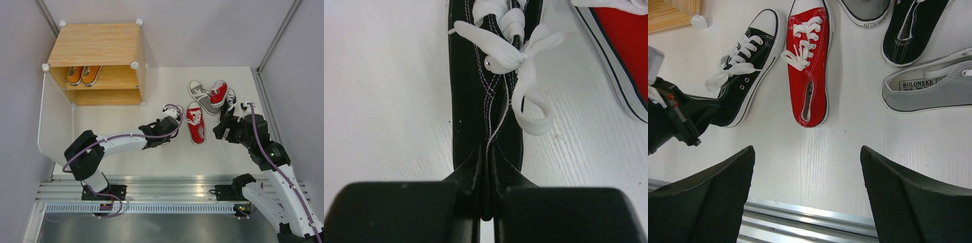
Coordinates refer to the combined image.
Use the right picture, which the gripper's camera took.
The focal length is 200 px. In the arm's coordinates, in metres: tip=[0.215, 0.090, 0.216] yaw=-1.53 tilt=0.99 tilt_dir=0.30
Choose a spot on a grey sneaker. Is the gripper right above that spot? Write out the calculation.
Grey sneaker: at (931, 91)
Going straight down, the gripper lands at: (852, 142)
Offset right in the picture ≈ 0.113 m
Offset up in the picture ≈ 0.067 m
Picture right, in the arm's axes = (cos(yaw), sin(yaw)) = (cos(-1.53), sin(-1.53)) = (0.041, -0.999)
Picture up, in the arm's axes = (-sin(yaw), cos(yaw)) = (0.999, 0.041)
Move = offset right * picture right + offset up * picture up = 0.113 * (0.041, -0.999) + 0.067 * (0.999, 0.041) = (0.072, -0.110) m
New position = tip + move = (0.215, 0.090) + (0.072, -0.110) = (0.287, -0.020) m
Length of the move = sqrt(0.072^2 + (-0.110)^2) = 0.131 m
Lined up (within 0.02 m)? 0.131 >= 0.02, so no
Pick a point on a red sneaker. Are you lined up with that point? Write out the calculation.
Red sneaker: at (807, 66)
Going straight down, the gripper lands at: (852, 142)
Offset right in the picture ≈ -0.058 m
Offset up in the picture ≈ 0.124 m
Picture right, in the arm's axes = (cos(yaw), sin(yaw)) = (cos(-1.53), sin(-1.53)) = (0.041, -0.999)
Picture up, in the arm's axes = (-sin(yaw), cos(yaw)) = (0.999, 0.041)
Move = offset right * picture right + offset up * picture up = -0.058 * (0.041, -0.999) + 0.124 * (0.999, 0.041) = (0.121, 0.063) m
New position = tip + move = (0.215, 0.090) + (0.121, 0.063) = (0.336, 0.153) m
Length of the move = sqrt(0.121^2 + 0.063^2) = 0.136 m
Lined up (within 0.02 m)? 0.136 >= 0.02, so no
